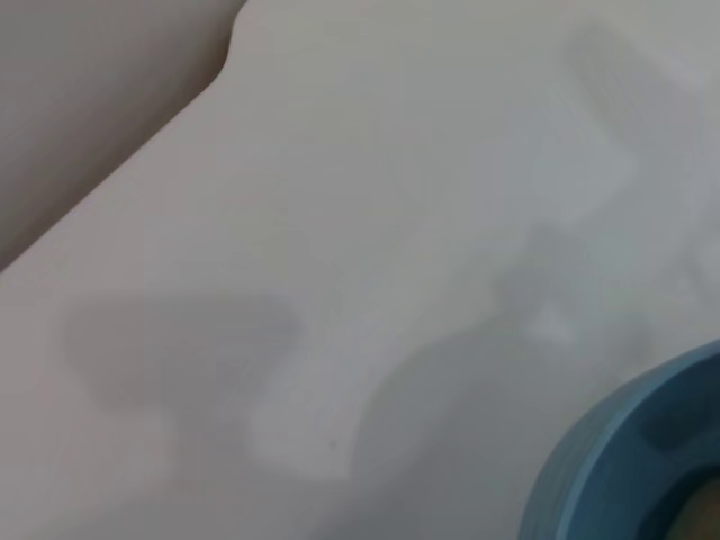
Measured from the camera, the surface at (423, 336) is 33.2 centimeters away.
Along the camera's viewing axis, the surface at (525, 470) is 30.8 centimeters out.
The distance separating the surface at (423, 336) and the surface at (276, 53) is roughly 19.2 centimeters.
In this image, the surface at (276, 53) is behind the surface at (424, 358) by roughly 7.5 centimeters.
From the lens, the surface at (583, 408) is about 32.2 centimeters away.
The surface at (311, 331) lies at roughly 33.0 centimeters from the camera.
